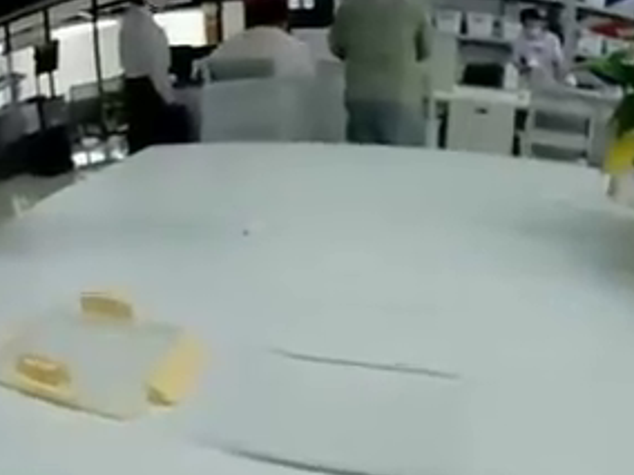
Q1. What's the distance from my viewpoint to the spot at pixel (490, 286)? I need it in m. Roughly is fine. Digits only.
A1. 0.5

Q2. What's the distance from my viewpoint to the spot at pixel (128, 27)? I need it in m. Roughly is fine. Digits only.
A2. 2.7

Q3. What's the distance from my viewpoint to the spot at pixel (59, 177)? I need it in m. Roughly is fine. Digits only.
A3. 4.2

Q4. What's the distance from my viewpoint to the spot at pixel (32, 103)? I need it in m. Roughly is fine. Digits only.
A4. 4.6

